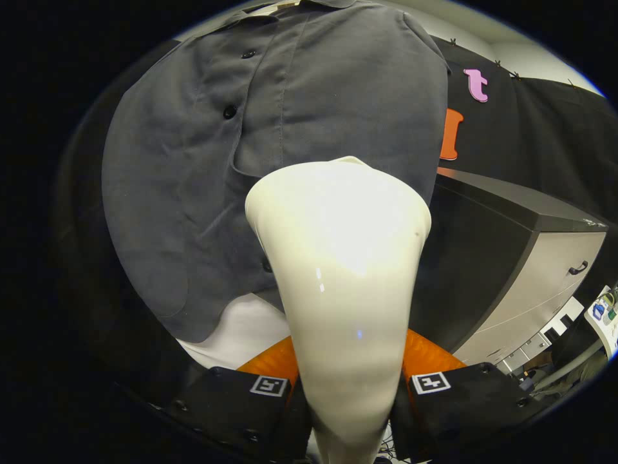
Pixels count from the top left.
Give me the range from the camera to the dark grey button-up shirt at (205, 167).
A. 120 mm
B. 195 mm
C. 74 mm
B. 195 mm
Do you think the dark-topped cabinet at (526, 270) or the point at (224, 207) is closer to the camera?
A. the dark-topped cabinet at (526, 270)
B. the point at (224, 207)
A. the dark-topped cabinet at (526, 270)
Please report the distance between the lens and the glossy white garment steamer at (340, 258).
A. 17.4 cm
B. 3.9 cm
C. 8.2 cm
C. 8.2 cm
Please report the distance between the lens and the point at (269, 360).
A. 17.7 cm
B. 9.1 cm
B. 9.1 cm
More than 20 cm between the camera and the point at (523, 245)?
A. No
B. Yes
A. No
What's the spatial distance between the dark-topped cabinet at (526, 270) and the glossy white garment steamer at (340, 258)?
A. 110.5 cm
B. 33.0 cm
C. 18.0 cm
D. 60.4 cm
C. 18.0 cm
